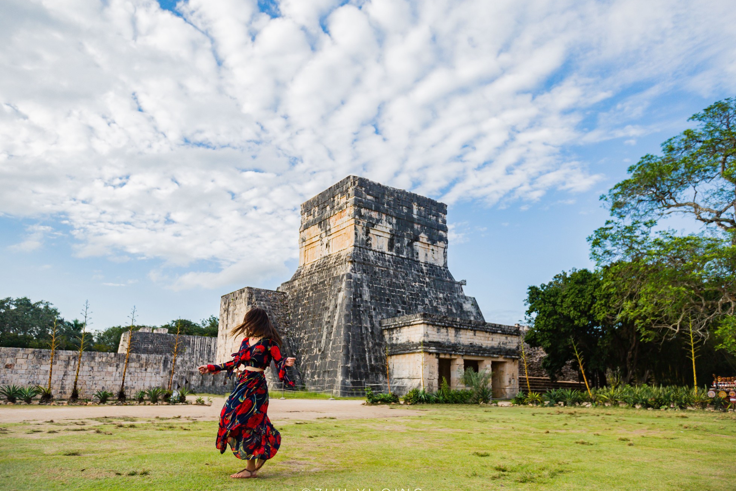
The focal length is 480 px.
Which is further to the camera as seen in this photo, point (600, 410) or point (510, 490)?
point (600, 410)

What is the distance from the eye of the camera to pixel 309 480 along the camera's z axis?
3.48 meters

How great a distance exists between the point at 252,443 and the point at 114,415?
6045 millimetres

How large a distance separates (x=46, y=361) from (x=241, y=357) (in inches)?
481

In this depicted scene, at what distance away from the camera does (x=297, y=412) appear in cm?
953

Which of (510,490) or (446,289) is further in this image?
(446,289)

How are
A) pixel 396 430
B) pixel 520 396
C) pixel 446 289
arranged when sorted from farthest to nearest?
pixel 446 289 → pixel 520 396 → pixel 396 430

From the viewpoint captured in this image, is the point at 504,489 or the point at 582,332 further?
the point at 582,332

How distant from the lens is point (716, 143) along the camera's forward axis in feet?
47.6

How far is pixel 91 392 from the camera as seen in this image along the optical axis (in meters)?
13.6

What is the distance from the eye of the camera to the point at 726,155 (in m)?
14.2

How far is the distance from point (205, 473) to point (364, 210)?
15840 millimetres

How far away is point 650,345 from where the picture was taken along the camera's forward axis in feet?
61.1

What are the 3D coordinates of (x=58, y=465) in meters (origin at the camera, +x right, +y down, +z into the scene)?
(-2.40, 1.70, 3.70)

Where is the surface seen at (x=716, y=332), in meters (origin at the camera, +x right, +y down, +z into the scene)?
(8.33, 2.08, 11.65)

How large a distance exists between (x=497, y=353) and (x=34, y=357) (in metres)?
13.8

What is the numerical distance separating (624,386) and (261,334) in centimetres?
1323

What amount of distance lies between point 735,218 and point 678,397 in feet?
20.7

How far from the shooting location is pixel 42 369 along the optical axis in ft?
42.5

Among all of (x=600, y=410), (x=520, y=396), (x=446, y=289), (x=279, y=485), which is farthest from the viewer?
(x=446, y=289)

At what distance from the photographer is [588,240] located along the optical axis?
16097mm

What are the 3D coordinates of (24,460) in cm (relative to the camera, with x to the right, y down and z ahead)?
(-277, 173, 385)

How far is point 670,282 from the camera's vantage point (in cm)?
1348
